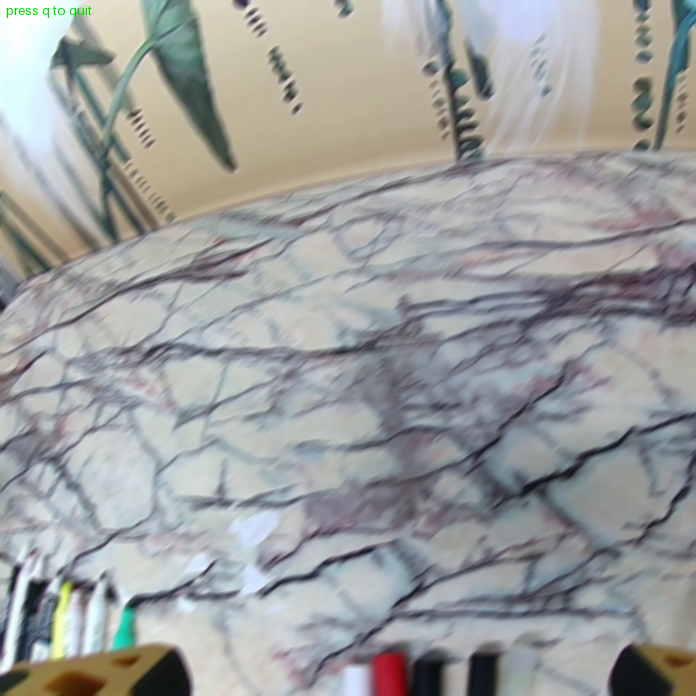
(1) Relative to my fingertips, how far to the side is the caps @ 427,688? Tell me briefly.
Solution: Maybe 9 millimetres right.
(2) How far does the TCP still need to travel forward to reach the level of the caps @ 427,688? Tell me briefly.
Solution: 77 millimetres in the pointing direction.
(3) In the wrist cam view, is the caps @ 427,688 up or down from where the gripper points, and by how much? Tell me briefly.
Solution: Offset is 152 millimetres down.
